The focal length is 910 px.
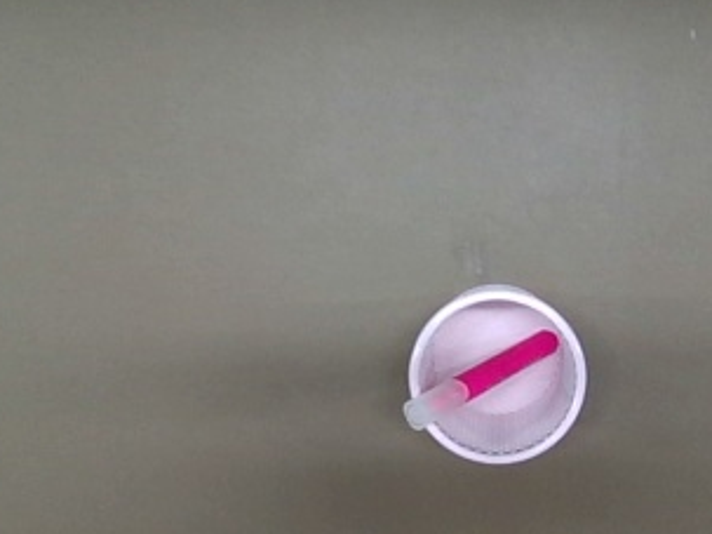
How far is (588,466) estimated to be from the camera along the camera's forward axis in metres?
0.55

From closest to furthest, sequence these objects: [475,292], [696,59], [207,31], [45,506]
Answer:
[475,292], [696,59], [207,31], [45,506]

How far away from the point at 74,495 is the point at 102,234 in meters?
0.17

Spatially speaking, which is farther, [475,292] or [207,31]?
[207,31]

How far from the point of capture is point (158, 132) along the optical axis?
0.56 meters

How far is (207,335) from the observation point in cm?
57.2

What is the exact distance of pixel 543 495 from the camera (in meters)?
0.56

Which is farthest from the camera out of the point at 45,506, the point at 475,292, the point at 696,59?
the point at 45,506

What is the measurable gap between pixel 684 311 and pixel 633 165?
93 millimetres

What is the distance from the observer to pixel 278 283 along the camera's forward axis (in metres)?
0.56

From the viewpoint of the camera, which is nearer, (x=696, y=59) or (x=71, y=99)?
(x=696, y=59)

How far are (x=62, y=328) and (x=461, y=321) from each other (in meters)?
0.25

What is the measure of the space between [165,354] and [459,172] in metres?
0.21

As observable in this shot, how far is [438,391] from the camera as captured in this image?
477mm

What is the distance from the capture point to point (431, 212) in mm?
548

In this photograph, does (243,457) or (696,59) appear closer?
(696,59)

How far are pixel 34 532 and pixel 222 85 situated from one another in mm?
309

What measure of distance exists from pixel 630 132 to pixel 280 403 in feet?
0.88

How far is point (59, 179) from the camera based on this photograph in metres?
0.57

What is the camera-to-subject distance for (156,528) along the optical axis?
1.924 feet

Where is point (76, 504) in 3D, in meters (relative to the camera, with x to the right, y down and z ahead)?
(-0.177, 0.152, 0.592)

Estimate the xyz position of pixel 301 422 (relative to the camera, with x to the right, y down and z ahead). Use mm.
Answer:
(-33, 96, 569)

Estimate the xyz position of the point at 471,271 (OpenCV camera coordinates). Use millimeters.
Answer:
(70, 3, 548)
